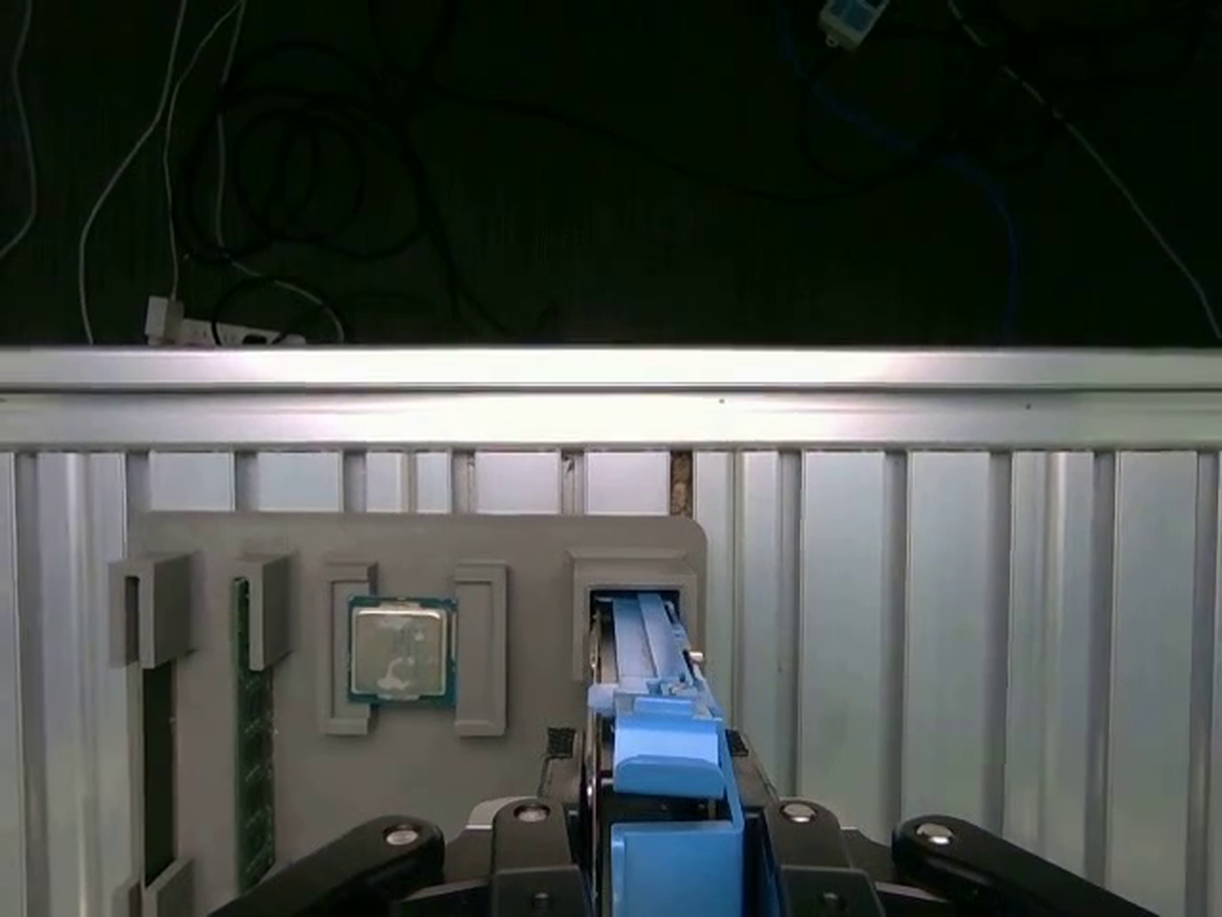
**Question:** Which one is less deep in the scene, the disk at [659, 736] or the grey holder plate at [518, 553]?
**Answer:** The disk is nearer the lens.

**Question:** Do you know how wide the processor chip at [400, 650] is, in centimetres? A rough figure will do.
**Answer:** About 4 cm across.

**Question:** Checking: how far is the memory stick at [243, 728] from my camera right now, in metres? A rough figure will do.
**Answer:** Somewhere near 0.25 m.

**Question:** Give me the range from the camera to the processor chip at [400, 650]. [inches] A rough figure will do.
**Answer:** Estimated at 10 in.

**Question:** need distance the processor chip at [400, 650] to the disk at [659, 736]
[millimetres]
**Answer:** Somewhere around 156 mm.

